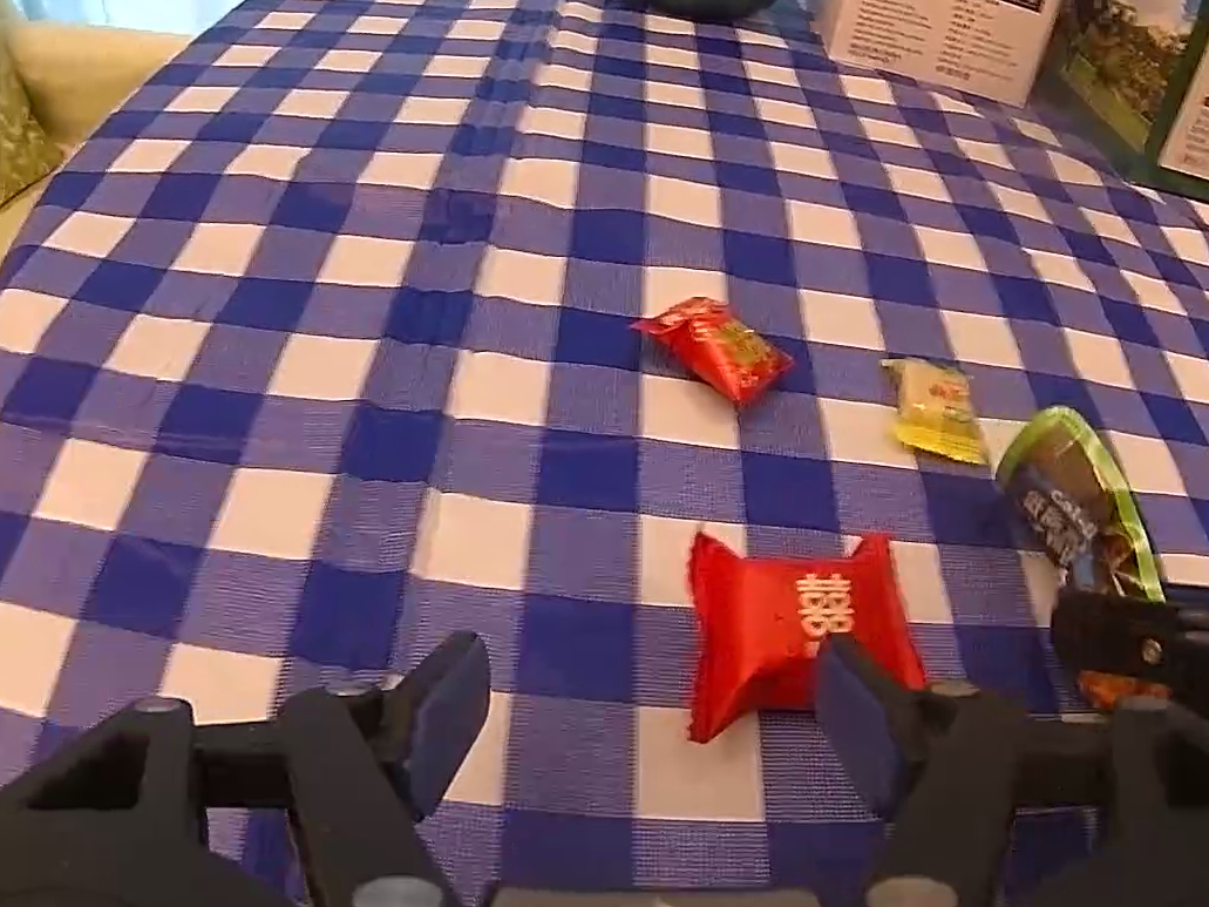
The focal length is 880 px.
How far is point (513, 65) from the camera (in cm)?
40.4
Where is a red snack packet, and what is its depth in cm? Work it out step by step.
Position in the image: (701, 331)
Edge pixels: (669, 307), (768, 385)
Size in pixels = √((768 − 669)² + (385 − 307)²) = 126 px
Real size ≈ 4.0 cm
Distance = focal length × real size / size in pixels = 880 × 4.0 / 126 = 27.9 cm
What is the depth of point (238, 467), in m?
0.217
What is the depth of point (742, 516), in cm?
23.7
